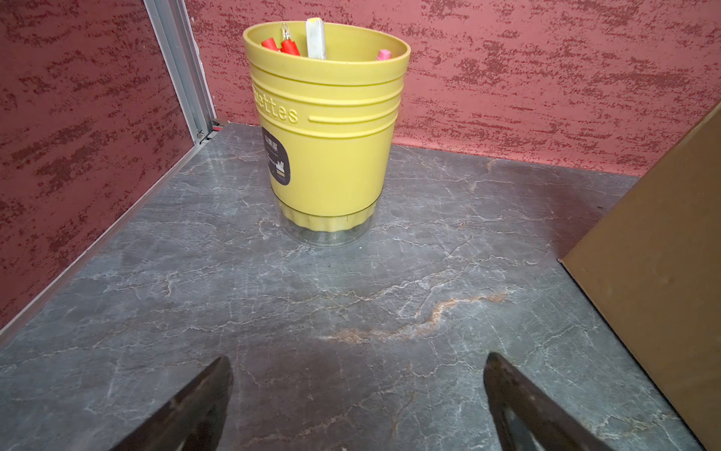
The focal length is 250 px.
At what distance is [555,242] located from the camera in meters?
0.289

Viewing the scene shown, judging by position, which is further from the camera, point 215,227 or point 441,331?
point 215,227

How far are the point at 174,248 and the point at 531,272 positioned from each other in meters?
0.349

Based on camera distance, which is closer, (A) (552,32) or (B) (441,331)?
(B) (441,331)

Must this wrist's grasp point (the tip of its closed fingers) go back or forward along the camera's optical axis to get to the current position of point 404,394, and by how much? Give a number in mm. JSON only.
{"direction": "forward", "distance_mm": 79}

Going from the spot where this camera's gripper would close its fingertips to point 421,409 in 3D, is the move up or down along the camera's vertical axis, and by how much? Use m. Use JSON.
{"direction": "down", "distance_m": 0.064}

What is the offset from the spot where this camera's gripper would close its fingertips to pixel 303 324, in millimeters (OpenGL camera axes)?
(-42, -23, -105)

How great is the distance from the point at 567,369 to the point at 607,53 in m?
0.385

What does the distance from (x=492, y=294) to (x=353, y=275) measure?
0.426 ft

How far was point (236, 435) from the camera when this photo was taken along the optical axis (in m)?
0.150

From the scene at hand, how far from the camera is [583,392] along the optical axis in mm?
184

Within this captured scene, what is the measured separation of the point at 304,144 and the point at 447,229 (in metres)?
0.189

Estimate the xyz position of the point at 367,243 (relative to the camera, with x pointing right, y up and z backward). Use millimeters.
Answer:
(10, -19, -263)

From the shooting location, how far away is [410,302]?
8.67 inches

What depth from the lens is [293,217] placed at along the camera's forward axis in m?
0.230

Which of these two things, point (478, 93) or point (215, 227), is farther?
point (478, 93)

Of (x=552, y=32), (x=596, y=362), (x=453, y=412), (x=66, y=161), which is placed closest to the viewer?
(x=453, y=412)

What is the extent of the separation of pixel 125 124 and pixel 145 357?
282mm

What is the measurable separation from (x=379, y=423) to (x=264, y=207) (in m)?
0.219

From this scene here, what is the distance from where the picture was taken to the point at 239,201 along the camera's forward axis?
0.944ft

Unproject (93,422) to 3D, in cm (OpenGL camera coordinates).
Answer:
(-15.5, -10.9, -14.8)

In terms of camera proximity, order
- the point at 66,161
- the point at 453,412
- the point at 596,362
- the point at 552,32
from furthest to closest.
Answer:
the point at 552,32
the point at 66,161
the point at 596,362
the point at 453,412

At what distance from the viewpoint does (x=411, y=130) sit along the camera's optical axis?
0.432 meters

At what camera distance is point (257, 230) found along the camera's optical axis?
0.853ft

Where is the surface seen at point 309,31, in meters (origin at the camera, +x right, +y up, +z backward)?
(-0.037, 0.139, -0.195)

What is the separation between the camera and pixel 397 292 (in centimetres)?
22.6

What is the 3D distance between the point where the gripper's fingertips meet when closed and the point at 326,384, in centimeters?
9.6
